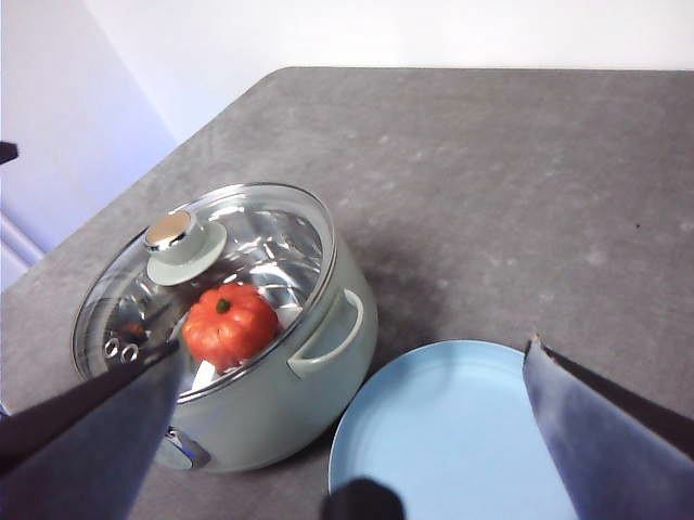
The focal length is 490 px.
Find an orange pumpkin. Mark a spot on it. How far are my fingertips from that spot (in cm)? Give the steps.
Where the fingertips would meet: pixel (355, 352), depth ~ 13.4 cm
Orange pumpkin: pixel (229, 326), depth ~ 41.5 cm
Forward = object depth - fingertip depth = 41.5 - 13.4 = 28.1 cm
Right of the fingertips ~ -10.7 cm
Down from the fingertips ~ 3.2 cm
Distance = sqrt(forward**2 + right**2 + down**2) = sqrt(28.1**2 + (-10.7)**2 + 3.2**2) = 30.2 cm
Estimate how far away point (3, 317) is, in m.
0.736
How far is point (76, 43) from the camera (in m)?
1.286
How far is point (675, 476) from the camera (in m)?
0.079
